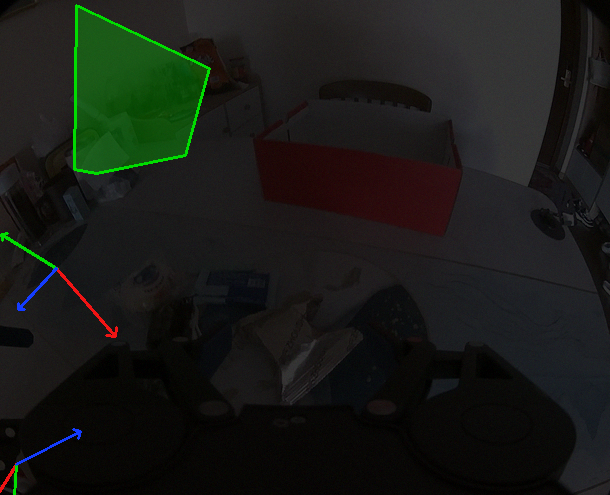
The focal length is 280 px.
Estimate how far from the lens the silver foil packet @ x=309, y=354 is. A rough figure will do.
23cm

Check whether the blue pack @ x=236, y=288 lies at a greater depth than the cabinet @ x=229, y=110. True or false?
false

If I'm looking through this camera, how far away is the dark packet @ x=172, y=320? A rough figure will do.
26cm

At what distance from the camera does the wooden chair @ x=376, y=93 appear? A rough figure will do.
96cm

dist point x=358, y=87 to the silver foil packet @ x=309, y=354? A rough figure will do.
109cm

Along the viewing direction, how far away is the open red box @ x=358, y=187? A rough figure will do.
36cm

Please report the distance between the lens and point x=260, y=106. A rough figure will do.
115cm

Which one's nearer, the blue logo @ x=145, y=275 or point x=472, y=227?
the blue logo @ x=145, y=275

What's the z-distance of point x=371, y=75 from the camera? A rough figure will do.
94cm

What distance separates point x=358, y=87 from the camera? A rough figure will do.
96cm

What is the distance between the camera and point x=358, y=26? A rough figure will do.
80cm

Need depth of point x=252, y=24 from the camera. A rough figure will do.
89cm

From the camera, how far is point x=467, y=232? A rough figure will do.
36cm

